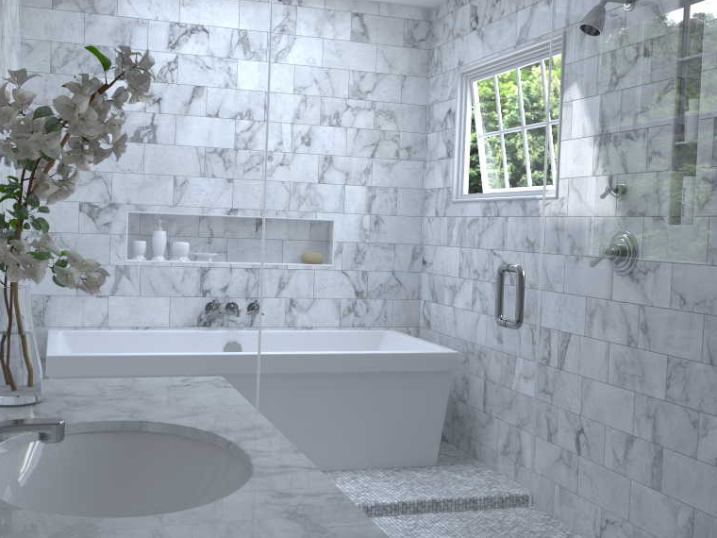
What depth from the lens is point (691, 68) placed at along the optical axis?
6.01 meters

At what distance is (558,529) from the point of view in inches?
200

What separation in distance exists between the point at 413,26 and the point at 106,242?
10.6ft

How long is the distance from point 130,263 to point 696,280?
3837 mm

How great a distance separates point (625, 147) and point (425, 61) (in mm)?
2066

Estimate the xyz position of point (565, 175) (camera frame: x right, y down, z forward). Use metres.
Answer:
(1.43, -0.65, 5.87)

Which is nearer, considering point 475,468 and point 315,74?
point 475,468

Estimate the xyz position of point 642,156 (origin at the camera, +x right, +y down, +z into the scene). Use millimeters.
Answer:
(1909, -760, 5729)

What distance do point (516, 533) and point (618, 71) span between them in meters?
3.29

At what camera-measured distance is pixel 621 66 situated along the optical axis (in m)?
6.07

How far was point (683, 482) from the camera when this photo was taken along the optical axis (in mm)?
4998

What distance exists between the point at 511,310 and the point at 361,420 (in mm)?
1291

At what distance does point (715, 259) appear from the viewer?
17.7 feet

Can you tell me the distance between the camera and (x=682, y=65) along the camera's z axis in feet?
19.6

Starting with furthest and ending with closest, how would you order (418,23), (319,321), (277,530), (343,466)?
(418,23) → (319,321) → (343,466) → (277,530)

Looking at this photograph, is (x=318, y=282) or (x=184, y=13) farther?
(x=184, y=13)

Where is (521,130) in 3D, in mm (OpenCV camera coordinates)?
(1235, -1053, 6427)

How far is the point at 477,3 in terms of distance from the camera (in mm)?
6968

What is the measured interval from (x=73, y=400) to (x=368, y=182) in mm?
5049

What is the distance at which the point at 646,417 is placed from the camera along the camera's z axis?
16.7 feet

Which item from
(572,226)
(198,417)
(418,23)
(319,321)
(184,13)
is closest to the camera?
(198,417)

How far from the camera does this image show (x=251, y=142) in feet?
21.3

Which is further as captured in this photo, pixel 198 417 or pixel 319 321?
pixel 319 321
